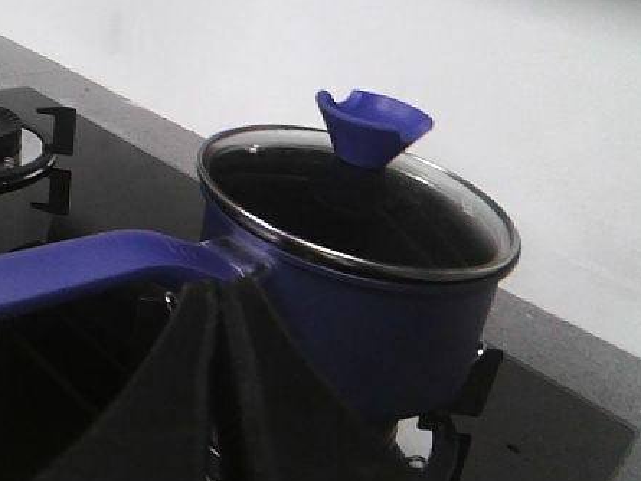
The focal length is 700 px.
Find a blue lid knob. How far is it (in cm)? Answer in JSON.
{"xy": [370, 127], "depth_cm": 34.6}
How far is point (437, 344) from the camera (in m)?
0.33
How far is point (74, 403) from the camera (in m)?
0.41
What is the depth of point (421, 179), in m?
0.41
